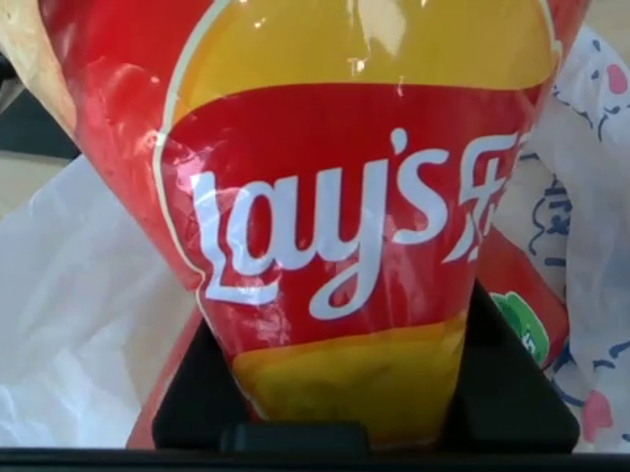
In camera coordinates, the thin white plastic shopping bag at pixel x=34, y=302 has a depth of 14.4 centimetres.
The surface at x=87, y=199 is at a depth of 16.4 centimetres.
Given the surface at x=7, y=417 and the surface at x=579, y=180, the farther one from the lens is the surface at x=579, y=180.
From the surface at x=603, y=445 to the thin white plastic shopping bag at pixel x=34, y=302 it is 18.6 centimetres.
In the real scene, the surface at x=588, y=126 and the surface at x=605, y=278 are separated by 5.9 centimetres, point to point.
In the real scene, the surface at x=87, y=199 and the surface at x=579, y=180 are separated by 19.4 centimetres, point to point.
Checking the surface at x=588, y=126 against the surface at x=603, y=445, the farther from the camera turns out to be the surface at x=588, y=126.
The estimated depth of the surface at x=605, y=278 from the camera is 14.8 centimetres.
